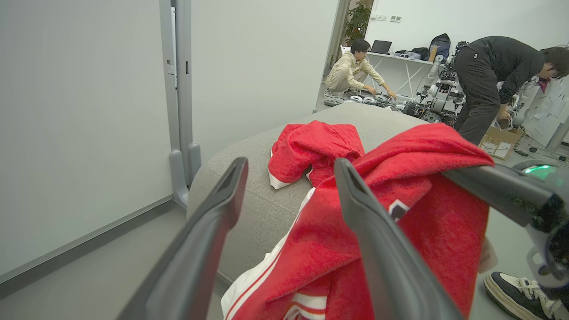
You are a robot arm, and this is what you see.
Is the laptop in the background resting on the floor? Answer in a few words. No, it's on a table.
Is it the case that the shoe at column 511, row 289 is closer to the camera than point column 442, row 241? nope
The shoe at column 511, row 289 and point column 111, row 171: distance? roughly 116.5 centimeters
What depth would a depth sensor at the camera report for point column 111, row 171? Estimated at 53.8 centimeters.
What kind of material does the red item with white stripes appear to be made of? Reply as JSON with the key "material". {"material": "fabric"}
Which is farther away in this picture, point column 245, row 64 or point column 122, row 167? Point column 245, row 64 is further.
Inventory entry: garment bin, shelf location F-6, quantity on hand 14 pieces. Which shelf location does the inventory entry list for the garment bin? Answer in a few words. Shelf F-6
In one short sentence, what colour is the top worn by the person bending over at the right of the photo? The person's top is black.
